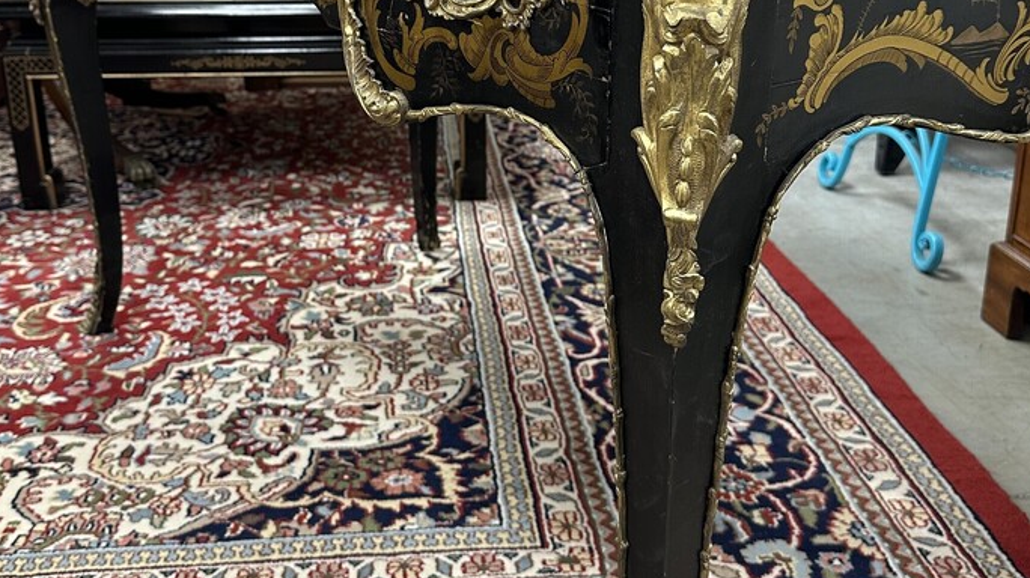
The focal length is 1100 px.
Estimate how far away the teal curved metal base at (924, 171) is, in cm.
224.0
